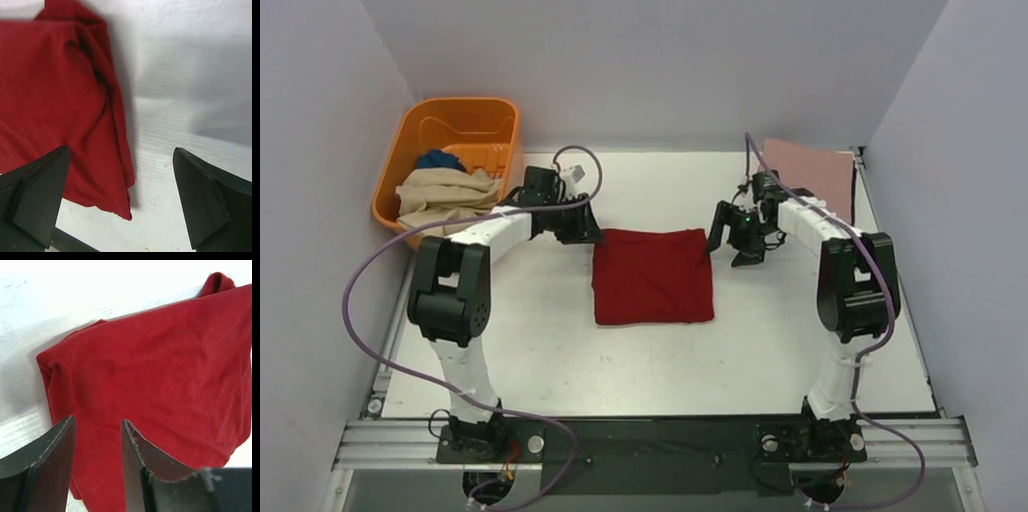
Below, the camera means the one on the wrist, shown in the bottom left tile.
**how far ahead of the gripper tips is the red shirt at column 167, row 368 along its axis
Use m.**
0.090m or so.

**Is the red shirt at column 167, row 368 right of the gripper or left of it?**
Right, I think.

